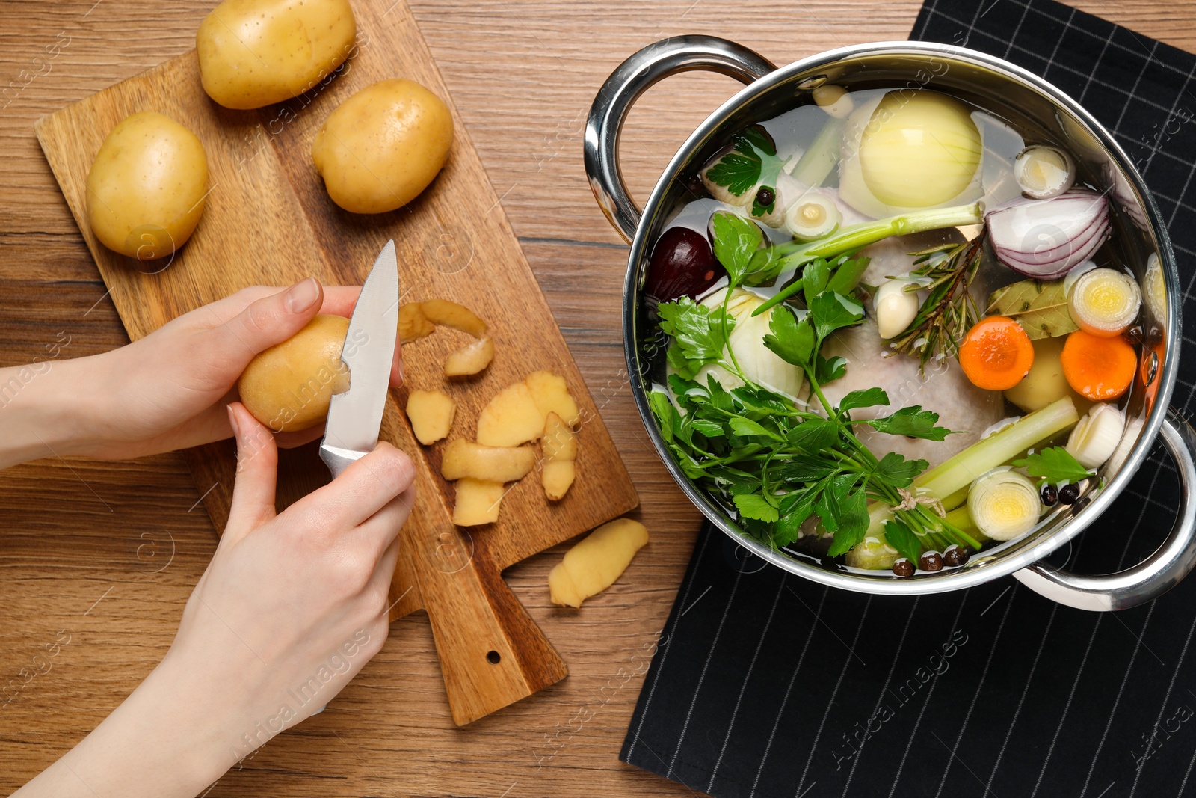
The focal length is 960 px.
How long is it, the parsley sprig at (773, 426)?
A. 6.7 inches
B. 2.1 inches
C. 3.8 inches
A
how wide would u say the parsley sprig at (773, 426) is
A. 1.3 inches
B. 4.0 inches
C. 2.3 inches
B
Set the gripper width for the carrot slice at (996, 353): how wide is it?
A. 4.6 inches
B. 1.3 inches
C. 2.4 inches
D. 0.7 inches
B
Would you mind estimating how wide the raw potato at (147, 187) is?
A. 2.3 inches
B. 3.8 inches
A
